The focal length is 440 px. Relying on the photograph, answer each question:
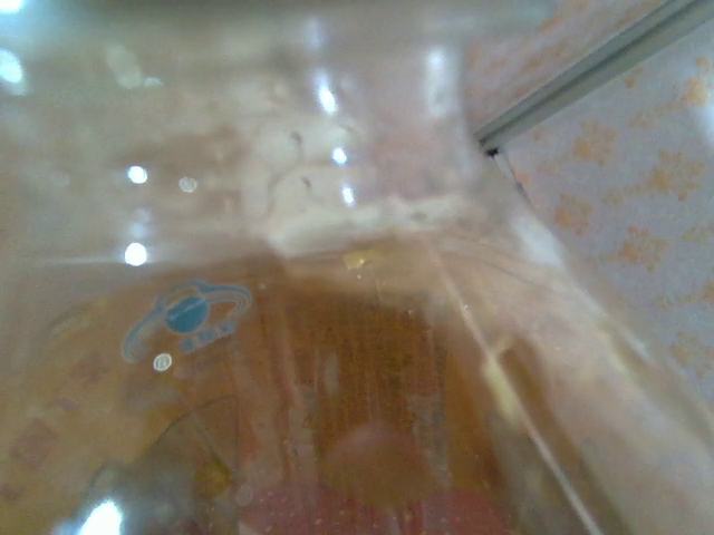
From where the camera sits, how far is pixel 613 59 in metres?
0.466

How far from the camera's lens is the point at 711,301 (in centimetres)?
49.8

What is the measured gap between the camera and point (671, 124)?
1.549ft

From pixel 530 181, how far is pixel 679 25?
0.234 metres

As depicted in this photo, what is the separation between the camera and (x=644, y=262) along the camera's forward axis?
53.9cm

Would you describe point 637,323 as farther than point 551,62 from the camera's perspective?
Yes

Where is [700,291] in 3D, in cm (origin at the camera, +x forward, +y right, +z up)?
(50.3, 40.4, -2.7)

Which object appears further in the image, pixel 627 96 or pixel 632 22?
pixel 627 96

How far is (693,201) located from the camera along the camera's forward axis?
1.574 ft

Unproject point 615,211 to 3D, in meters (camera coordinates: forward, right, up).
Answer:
(0.545, 0.330, 0.072)

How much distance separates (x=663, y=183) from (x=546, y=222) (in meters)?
0.151

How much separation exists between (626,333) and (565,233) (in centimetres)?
15.4

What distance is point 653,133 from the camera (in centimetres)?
48.7

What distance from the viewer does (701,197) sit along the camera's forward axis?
18.64 inches

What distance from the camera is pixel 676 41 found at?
44.5 centimetres

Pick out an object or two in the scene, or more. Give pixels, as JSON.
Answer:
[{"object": "clear bottle", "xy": [224, 280]}]

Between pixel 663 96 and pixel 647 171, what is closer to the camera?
pixel 663 96

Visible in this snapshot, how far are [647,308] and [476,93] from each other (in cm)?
35.7
